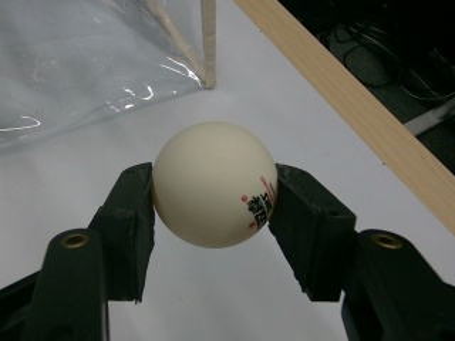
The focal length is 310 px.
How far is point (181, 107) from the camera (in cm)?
27.9
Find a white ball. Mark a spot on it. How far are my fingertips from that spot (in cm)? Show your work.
Where the fingertips would meet: at (211, 193), depth: about 11.2 cm
White ball: at (213, 183), depth: about 7.8 cm
Forward = object depth - fingertip depth = 7.8 - 11.2 = -3.4 cm
Right of the fingertips: about -0.2 cm
Down from the fingertips: about -0.5 cm
Total distance = sqrt(forward^2 + right^2 + down^2) = sqrt((-3.4)^2 + (-0.2)^2 + (-0.5)^2) = 3.4 cm
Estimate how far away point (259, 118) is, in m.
0.29
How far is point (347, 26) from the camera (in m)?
1.55
